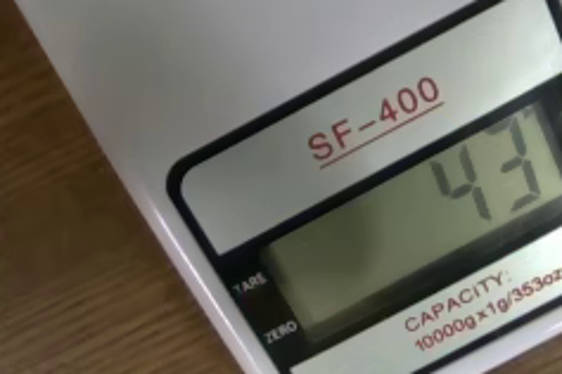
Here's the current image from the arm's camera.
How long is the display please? About 51 millimetres
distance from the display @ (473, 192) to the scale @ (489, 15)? About 29 millimetres
